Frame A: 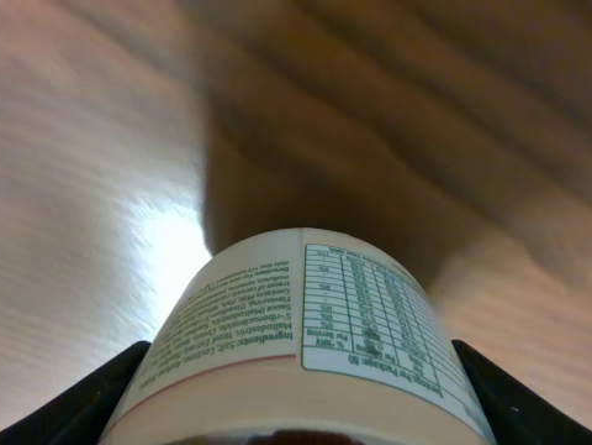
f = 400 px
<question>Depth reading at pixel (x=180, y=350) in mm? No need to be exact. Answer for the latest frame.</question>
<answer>67 millimeters</answer>
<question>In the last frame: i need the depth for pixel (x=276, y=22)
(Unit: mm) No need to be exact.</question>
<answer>90 millimeters</answer>
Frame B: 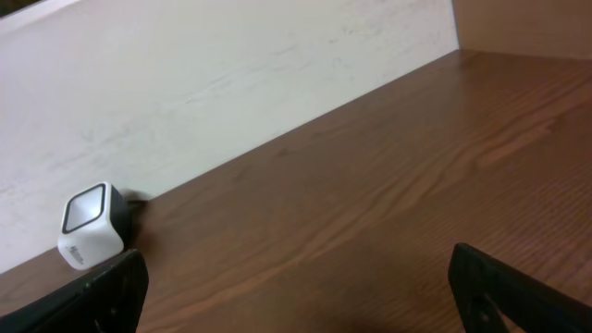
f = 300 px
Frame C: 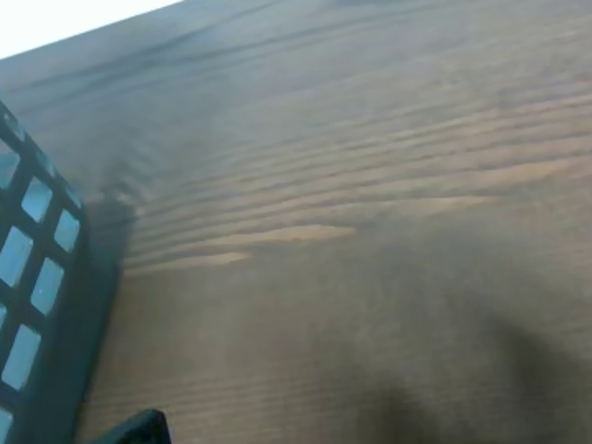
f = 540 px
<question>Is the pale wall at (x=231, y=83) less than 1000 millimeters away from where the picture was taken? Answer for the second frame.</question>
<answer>Yes</answer>
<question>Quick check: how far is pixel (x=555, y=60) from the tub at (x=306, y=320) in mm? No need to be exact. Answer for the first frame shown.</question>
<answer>81 millimeters</answer>
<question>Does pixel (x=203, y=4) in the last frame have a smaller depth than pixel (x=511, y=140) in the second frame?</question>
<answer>No</answer>
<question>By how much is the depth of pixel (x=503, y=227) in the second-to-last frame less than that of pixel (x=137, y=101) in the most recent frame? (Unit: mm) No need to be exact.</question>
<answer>201 millimeters</answer>
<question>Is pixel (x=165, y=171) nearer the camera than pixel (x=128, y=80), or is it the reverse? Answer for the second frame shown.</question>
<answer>Pixel (x=128, y=80)</answer>
